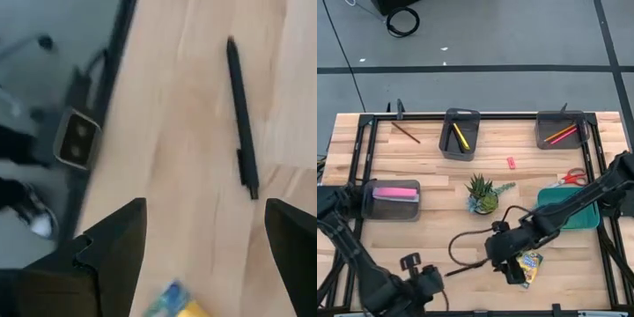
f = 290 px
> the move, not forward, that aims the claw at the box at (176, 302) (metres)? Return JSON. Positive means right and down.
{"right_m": -0.014, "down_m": 0.122}
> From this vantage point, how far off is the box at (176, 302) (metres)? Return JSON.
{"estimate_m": 0.217}
